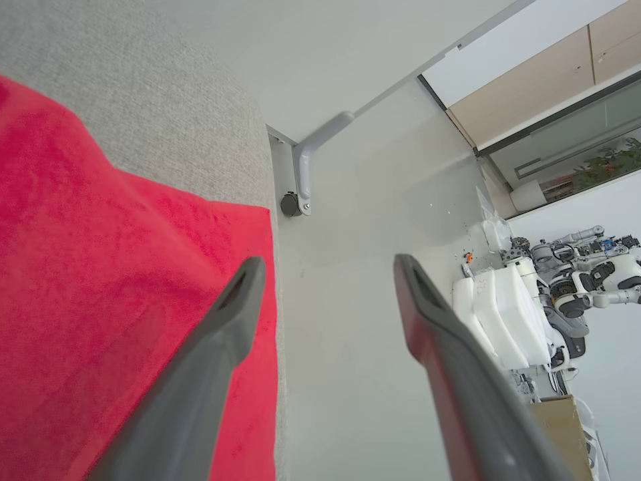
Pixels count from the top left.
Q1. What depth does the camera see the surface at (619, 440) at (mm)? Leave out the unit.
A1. 2442

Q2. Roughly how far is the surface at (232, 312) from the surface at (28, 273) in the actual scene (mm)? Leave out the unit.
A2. 63

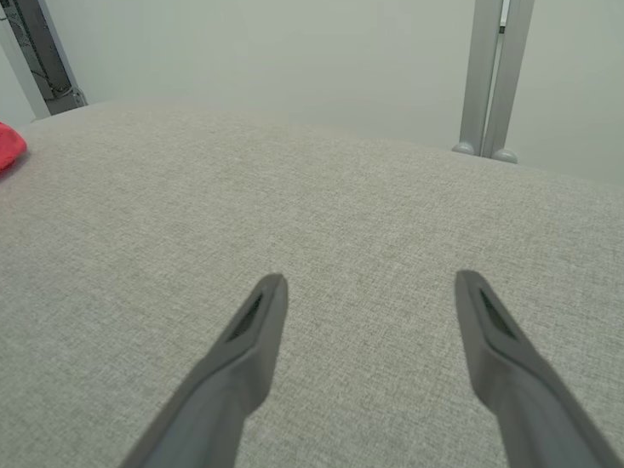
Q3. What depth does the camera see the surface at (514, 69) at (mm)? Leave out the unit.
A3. 577

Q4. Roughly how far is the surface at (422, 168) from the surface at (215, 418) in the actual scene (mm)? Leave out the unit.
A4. 298

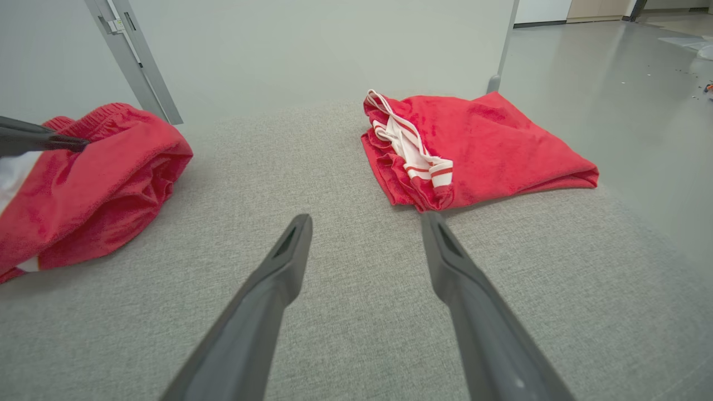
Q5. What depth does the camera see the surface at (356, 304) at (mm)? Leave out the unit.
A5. 177

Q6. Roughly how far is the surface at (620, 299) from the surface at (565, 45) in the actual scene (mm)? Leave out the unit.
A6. 3086

